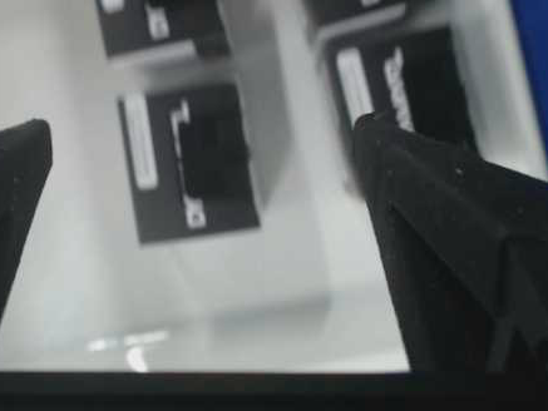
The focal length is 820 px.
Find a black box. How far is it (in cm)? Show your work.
Position in the image: (182, 135)
Edges: (178, 91), (199, 235)
Span in pixels = √((199 - 178)² + (235 - 91)²) = 146 px
Physical span ≈ 5.5 cm
Distance from the camera = focal length · physical span / span in pixels = 820 · 5.5 / 146 = 30.9 cm
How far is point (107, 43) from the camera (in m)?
0.312
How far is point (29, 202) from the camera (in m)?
0.143
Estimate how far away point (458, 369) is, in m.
0.115
